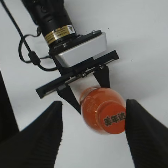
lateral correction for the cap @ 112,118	right
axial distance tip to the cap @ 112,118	3 centimetres
